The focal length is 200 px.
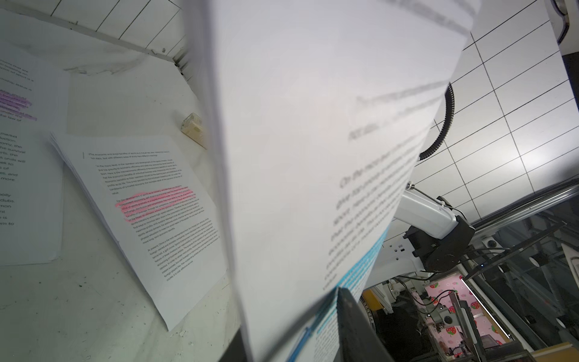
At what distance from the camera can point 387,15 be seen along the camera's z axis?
0.150ft

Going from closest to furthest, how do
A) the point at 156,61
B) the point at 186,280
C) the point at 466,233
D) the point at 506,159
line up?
the point at 186,280, the point at 466,233, the point at 156,61, the point at 506,159

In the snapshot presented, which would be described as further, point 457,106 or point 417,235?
point 457,106

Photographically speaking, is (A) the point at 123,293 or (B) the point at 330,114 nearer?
(B) the point at 330,114

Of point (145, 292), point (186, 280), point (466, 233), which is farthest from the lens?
point (466, 233)

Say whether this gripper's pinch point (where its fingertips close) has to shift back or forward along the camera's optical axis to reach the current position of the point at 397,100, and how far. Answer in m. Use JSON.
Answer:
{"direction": "back", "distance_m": 0.036}

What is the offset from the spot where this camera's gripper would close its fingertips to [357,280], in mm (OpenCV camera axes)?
(30, -2, 11)

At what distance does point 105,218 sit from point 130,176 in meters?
0.084

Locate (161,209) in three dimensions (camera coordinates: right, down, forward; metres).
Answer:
(-0.248, 0.046, 0.363)

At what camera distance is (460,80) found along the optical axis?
574 mm

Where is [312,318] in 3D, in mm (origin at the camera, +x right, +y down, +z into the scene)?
(6, 55, 87)

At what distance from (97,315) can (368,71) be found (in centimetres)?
35.2

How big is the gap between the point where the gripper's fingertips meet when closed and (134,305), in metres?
0.294

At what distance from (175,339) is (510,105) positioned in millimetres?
914

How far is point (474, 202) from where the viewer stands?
0.652 meters

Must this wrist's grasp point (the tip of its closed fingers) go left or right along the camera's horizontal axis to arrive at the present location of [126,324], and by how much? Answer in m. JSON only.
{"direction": "left", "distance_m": 0.215}

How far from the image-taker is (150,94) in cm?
47.8

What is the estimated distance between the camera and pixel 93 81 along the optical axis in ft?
1.210

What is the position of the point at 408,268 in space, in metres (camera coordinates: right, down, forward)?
(0.233, 0.174, 0.436)

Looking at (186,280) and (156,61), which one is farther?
(156,61)

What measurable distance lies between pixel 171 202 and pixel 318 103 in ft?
1.402

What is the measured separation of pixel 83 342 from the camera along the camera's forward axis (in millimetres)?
214

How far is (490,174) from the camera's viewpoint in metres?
0.623

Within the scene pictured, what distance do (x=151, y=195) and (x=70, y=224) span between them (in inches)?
4.48

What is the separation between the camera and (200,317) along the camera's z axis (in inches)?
12.96

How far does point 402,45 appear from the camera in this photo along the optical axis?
0.051m

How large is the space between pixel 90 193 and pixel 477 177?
0.914m
